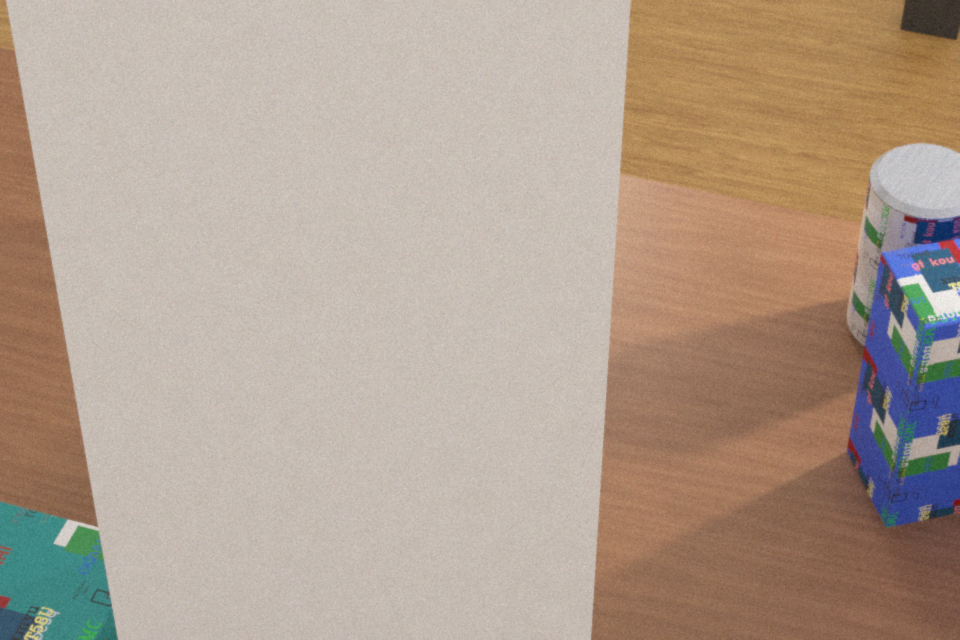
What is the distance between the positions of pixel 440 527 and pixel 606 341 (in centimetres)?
12.0

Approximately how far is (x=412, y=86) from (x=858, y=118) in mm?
2318

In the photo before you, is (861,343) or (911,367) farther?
(861,343)

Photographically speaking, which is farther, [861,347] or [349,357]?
[861,347]

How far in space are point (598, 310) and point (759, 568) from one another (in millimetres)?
479

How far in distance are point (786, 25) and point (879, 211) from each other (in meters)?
1.876

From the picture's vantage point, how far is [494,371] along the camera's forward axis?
82.3 cm

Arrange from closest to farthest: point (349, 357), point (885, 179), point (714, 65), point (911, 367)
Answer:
point (349, 357) → point (911, 367) → point (885, 179) → point (714, 65)

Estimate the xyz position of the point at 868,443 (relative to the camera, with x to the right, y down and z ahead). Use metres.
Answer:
(0.219, 0.070, 1.268)

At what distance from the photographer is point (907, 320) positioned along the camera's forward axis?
3.864 feet

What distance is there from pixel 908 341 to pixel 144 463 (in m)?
0.480

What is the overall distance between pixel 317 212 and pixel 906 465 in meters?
0.556

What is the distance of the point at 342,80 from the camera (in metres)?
0.730

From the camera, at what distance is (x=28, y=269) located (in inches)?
55.75

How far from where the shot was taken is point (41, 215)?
145.3cm

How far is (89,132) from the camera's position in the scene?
0.746 metres

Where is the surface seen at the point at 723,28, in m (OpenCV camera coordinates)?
(0.338, -0.405, 3.122)

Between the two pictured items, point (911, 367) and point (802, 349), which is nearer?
point (911, 367)

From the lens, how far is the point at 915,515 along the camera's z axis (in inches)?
49.75

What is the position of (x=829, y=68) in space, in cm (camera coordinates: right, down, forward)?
(47.6, -34.2, 305.8)

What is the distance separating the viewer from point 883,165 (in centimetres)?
130.3

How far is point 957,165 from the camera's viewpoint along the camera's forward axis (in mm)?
1304

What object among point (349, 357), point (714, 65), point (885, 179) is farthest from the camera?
point (714, 65)
